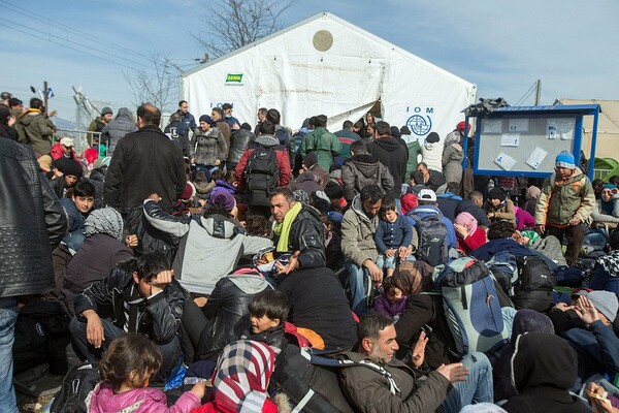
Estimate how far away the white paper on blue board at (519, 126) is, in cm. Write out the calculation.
Endpoints: (508, 125), (528, 125)
Real size ≈ 33.9 cm
Apparent size = 528 − 508 = 20 px
Focal length ≈ 560 px
Distance = focal length × real size / apparent size = 560 × 33.9 / 20 = 949.2 cm
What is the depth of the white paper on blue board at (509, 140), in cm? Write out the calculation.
Endpoints: (500, 140), (519, 140)
Real size ≈ 32.1 cm
Apparent size = 519 − 500 = 19 px
Distance = focal length × real size / apparent size = 560 × 32.1 / 19 = 946.1 cm
